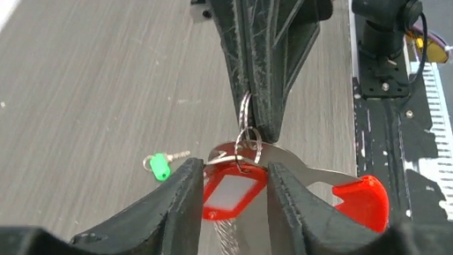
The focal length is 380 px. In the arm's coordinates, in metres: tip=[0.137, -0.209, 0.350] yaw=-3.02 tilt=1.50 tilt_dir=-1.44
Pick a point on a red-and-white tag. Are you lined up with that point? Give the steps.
Red-and-white tag: pixel (229, 195)
Spot straight below the gripper: (237, 180)
Gap right in the picture ≈ -0.005 m
Gap up in the picture ≈ -0.002 m
Picture right, in the arm's axes = (cos(yaw), sin(yaw)) = (cos(-3.02), sin(-3.02)) = (-0.993, -0.121)
Picture up, in the arm's axes = (-sin(yaw), cos(yaw)) = (0.121, -0.993)
Move = gap right · picture right + gap up · picture up = -0.005 · (-0.993, -0.121) + (-0.002) · (0.121, -0.993) = (0.005, 0.003) m
Goal = tip + move = (0.137, -0.209) + (0.005, 0.003) = (0.142, -0.206) m
Length of the move = √(0.005² + 0.003²) = 0.006 m
Lined up (within 0.02 m)? 0.006 < 0.02, so yes
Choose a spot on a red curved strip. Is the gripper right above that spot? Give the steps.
Red curved strip: pixel (362, 199)
Spot straight below the gripper: (237, 180)
Gap right in the picture ≈ 0.052 m
Gap up in the picture ≈ -0.002 m
Picture right, in the arm's axes = (cos(yaw), sin(yaw)) = (cos(-3.02), sin(-3.02)) = (-0.993, -0.121)
Picture up, in the arm's axes = (-sin(yaw), cos(yaw)) = (0.121, -0.993)
Move = gap right · picture right + gap up · picture up = 0.052 · (-0.993, -0.121) + (-0.002) · (0.121, -0.993) = (-0.052, -0.004) m
Goal = tip + move = (0.137, -0.209) + (-0.052, -0.004) = (0.085, -0.213) m
Length of the move = √((-0.052)² + (-0.004)²) = 0.052 m
Lined up (within 0.02 m)? 0.052 ≥ 0.02, so no
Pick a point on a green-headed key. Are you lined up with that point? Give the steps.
Green-headed key: pixel (159, 165)
Spot straight below the gripper: (237, 180)
Gap right in the picture ≈ -0.164 m
Gap up in the picture ≈ 0.194 m
Picture right, in the arm's axes = (cos(yaw), sin(yaw)) = (cos(-3.02), sin(-3.02)) = (-0.993, -0.121)
Picture up, in the arm's axes = (-sin(yaw), cos(yaw)) = (0.121, -0.993)
Move = gap right · picture right + gap up · picture up = -0.164 · (-0.993, -0.121) + 0.194 · (0.121, -0.993) = (0.186, -0.173) m
Goal = tip + move = (0.137, -0.209) + (0.186, -0.173) = (0.323, -0.382) m
Length of the move = √(0.186² + (-0.173)²) = 0.254 m
Lined up (within 0.02 m)? 0.254 ≥ 0.02, so no
